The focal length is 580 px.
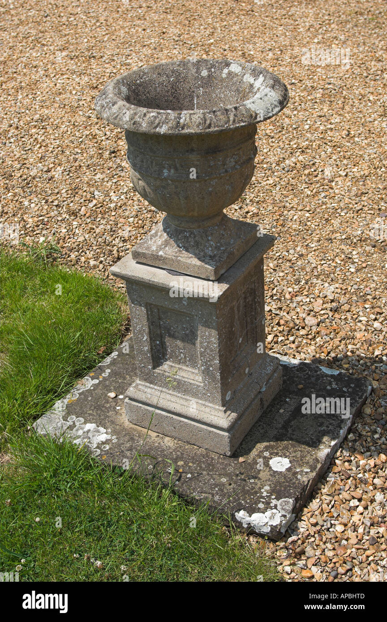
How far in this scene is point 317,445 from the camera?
11.2 ft

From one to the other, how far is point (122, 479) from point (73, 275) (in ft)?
7.14

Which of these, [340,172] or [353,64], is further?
[353,64]

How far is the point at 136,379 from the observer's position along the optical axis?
154 inches

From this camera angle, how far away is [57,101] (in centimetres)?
741

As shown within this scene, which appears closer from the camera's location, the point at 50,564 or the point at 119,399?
the point at 50,564

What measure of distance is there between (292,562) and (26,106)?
6.48 metres

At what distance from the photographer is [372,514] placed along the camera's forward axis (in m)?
3.19

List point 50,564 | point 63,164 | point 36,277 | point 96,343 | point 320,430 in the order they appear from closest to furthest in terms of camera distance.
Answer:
point 50,564
point 320,430
point 96,343
point 36,277
point 63,164

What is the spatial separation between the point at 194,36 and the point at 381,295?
5.51m

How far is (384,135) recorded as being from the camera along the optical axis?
6.31 meters

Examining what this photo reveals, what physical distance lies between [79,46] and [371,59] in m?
4.10

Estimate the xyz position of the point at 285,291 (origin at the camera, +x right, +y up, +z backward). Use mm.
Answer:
(747, 159, -4766)

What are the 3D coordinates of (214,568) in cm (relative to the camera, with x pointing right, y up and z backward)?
(11, -129, -293)

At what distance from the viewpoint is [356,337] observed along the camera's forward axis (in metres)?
4.30

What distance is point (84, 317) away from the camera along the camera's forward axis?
448cm

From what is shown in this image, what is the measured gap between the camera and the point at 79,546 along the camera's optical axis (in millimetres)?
3043

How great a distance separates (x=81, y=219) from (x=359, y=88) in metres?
3.76

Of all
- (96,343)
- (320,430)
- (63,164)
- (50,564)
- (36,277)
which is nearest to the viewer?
(50,564)

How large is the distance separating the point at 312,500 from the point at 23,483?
1.63 m

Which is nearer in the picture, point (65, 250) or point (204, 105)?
point (204, 105)

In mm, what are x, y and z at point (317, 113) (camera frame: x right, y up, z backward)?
(1421, 2256, -6680)

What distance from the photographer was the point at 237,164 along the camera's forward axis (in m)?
2.75
